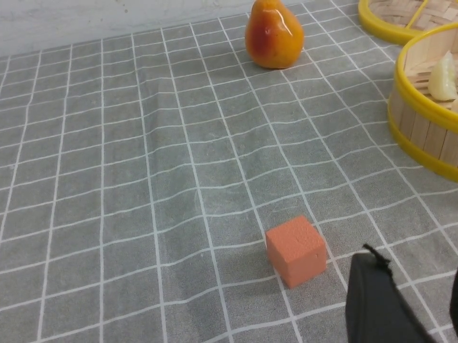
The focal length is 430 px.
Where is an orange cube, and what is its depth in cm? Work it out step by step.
Position in the image: (297, 250)
Edge pixels: (283, 223), (311, 278)
Apparent span = sqrt((311 - 283)**2 + (278 - 223)**2) = 62 px
True span ~ 5.0 cm
Depth = focal length * true span / apparent span = 430 * 5.0 / 62 = 34.7 cm
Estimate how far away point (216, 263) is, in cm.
36.9
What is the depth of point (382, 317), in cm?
8.1
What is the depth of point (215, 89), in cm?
58.2
